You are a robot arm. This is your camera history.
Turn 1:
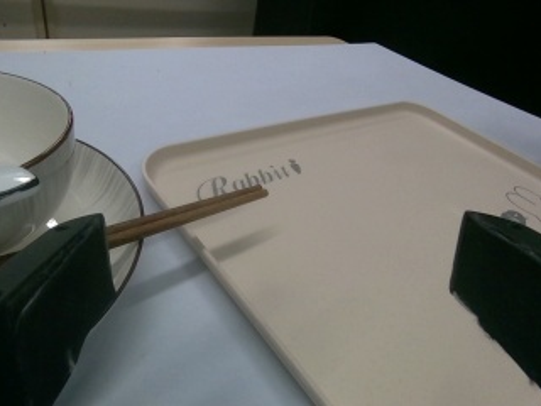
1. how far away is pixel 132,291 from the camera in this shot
18.2 centimetres
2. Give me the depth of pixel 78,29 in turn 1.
143.9 centimetres
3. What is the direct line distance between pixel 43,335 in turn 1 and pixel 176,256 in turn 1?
14.8 centimetres
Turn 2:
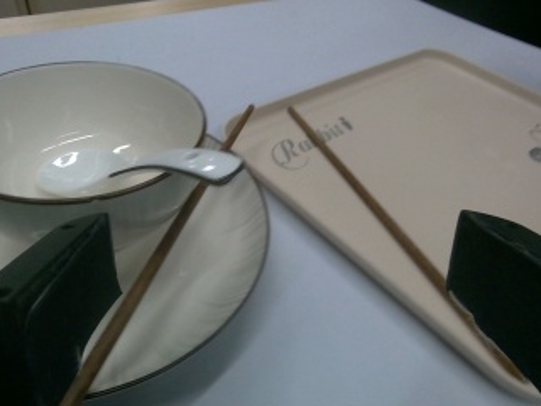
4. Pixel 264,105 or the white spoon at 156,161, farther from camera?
pixel 264,105
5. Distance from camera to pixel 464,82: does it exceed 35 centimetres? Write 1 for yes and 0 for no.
1
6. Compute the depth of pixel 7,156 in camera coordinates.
17.7 centimetres
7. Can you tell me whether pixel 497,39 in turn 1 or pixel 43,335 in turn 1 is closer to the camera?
pixel 43,335 in turn 1
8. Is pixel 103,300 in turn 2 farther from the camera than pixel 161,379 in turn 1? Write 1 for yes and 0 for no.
0
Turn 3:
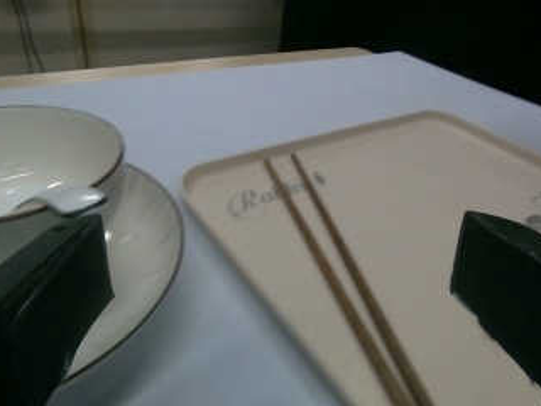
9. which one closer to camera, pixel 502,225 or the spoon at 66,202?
pixel 502,225
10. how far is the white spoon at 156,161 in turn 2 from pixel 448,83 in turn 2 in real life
41.2 centimetres
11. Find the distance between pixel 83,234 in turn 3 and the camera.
7.7 centimetres
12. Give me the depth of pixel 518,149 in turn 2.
36.8 centimetres
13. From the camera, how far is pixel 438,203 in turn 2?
28.5 centimetres
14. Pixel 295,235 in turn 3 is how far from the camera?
26.5 centimetres
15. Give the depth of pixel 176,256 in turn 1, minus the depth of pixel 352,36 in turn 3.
-97.6 centimetres
